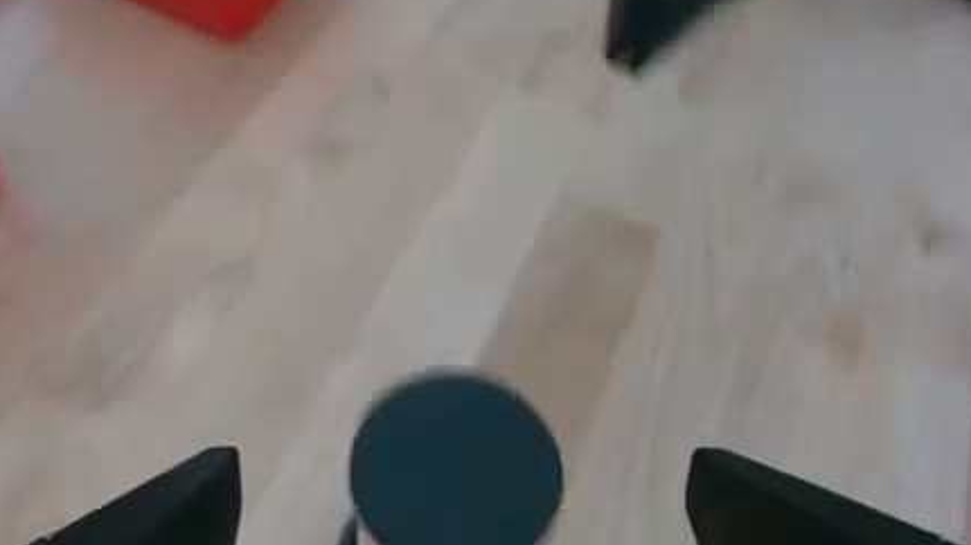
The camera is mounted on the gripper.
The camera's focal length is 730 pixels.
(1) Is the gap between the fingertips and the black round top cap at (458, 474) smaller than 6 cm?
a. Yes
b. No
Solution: a.
